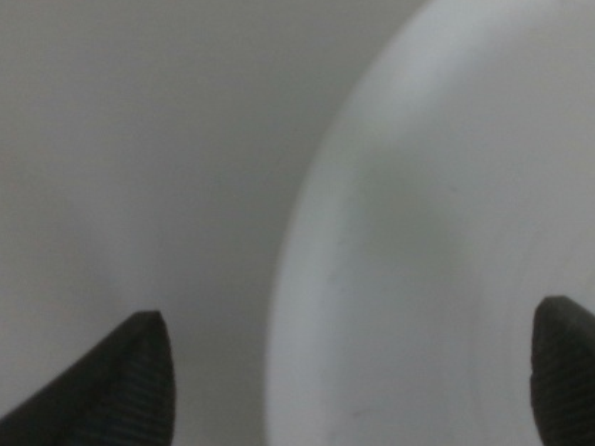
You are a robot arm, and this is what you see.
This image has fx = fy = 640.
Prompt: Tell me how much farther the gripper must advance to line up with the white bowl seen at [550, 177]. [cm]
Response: 5.2

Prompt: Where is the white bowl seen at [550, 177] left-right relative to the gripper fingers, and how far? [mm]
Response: right 50

